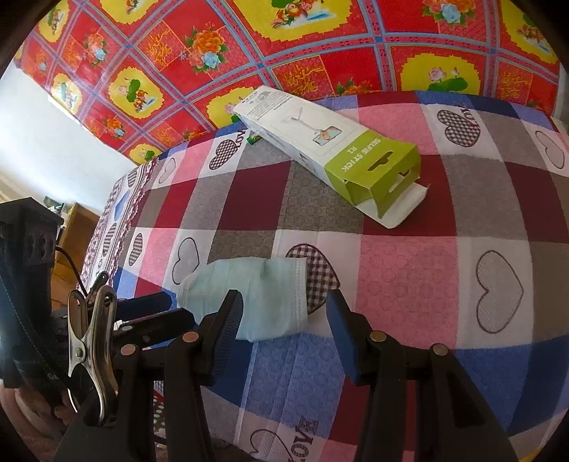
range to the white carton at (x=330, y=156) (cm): 14.6
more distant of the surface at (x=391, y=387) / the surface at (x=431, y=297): surface at (x=431, y=297)
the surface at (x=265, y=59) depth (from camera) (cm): 20.0
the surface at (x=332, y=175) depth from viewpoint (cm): 14.3
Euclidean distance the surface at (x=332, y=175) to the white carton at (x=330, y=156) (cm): 1.5
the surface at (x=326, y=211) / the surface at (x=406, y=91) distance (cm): 19.3
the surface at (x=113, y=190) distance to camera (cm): 52.2
